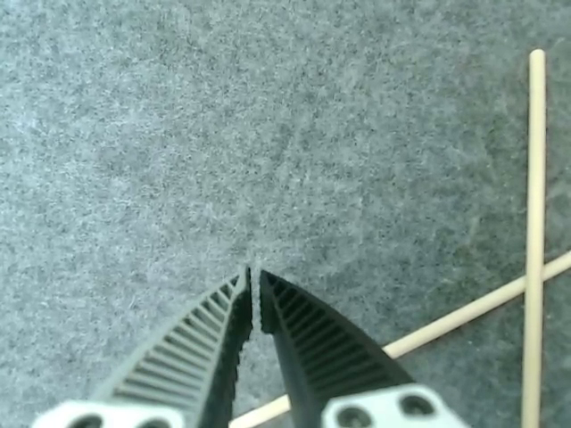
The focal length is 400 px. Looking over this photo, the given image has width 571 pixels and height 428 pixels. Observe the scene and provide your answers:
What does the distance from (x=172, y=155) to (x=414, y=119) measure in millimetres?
104

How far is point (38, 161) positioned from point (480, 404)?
0.211 m

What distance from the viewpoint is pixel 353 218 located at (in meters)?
0.169

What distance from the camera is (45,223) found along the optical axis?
0.566ft

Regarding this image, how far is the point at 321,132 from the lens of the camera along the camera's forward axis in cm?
17.2

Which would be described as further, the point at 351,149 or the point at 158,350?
the point at 351,149

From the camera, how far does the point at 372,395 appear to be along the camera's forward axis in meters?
0.075

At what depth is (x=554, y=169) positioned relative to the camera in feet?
0.554

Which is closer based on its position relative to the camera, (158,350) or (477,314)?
(158,350)

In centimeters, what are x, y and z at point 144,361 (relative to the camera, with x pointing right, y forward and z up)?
(-3.0, 8.8, -3.2)

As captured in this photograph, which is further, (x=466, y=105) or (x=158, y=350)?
(x=466, y=105)

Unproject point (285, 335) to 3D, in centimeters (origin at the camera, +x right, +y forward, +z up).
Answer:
(0.0, 9.9, -3.0)

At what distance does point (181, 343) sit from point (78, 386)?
0.104 m

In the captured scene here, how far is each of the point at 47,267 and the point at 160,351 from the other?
0.350 ft

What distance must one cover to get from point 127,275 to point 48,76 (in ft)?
0.309

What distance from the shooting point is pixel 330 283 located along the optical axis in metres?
0.168

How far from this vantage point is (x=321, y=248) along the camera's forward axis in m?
0.169

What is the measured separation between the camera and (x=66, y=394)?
0.549 ft

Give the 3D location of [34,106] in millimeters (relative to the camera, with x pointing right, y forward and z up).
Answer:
(-109, 176, 47)

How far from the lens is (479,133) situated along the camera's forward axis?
0.560 feet

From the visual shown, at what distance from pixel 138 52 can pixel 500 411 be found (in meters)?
0.214
